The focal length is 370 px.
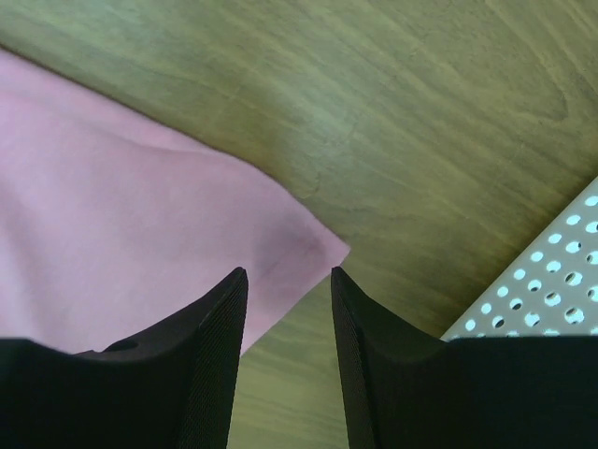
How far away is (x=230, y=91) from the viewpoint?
0.446ft

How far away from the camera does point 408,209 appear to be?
0.17 metres

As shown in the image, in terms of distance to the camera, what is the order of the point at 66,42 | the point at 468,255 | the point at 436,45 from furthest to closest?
the point at 468,255, the point at 436,45, the point at 66,42

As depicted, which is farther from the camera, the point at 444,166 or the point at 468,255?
the point at 468,255

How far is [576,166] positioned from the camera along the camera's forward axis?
0.17 m

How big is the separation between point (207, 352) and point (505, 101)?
153 mm

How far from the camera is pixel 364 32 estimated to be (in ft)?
0.45

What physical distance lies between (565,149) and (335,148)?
0.11 m

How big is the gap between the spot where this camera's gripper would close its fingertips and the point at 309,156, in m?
0.05

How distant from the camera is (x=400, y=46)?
0.458 feet

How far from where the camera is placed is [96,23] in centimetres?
12.1

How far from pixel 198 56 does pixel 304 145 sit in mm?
50

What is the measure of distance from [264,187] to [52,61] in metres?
0.08

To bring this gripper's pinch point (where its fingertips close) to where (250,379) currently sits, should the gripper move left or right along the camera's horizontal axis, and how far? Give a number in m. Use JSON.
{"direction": "left", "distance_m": 0.021}

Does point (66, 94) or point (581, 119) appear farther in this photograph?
point (581, 119)

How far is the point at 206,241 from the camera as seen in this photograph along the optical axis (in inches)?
6.10

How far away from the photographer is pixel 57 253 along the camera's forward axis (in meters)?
0.15

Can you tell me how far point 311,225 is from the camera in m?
0.16

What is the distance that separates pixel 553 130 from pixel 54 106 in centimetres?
20.2

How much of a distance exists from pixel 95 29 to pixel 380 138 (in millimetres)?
110

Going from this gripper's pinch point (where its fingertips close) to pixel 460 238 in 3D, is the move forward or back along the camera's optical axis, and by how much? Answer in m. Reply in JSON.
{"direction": "forward", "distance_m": 0.029}

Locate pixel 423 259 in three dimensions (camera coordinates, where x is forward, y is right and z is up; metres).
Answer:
(0.180, 0.060, -0.016)

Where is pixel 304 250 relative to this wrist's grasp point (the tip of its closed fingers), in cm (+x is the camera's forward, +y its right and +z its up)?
(1.5, 0.7, 0.9)

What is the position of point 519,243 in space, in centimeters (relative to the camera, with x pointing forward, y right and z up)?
(18.6, 11.1, -0.8)

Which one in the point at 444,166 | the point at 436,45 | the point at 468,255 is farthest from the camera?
the point at 468,255

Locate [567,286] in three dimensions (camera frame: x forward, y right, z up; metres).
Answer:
(0.146, 0.106, -0.024)

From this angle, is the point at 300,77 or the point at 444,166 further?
the point at 444,166
